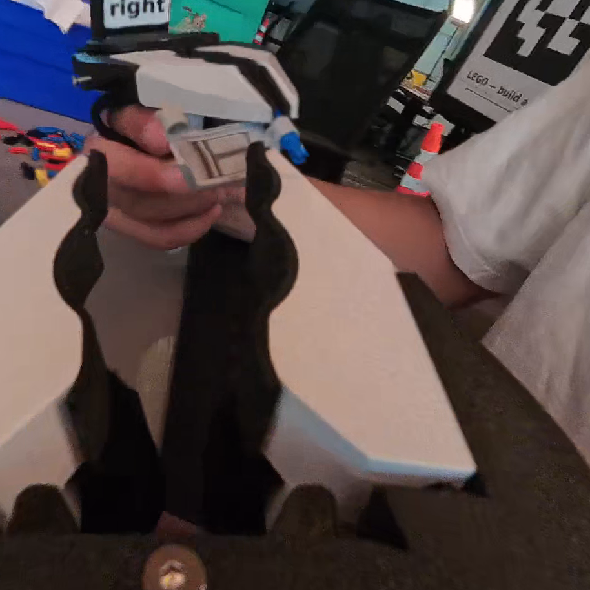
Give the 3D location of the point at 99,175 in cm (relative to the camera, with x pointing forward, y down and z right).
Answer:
(11.7, -2.9, -4.9)

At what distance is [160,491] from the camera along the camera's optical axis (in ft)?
0.722

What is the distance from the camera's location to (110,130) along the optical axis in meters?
0.231

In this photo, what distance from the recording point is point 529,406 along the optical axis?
0.271ft

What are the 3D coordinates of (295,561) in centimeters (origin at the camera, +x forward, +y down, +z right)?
(5.7, 2.5, -0.1)

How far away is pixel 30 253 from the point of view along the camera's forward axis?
0.295ft

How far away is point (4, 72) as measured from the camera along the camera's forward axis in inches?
18.01

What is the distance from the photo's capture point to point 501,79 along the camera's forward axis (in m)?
0.765

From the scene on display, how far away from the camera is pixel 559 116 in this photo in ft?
1.327

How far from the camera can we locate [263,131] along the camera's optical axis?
0.549 feet

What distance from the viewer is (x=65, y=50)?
464 millimetres
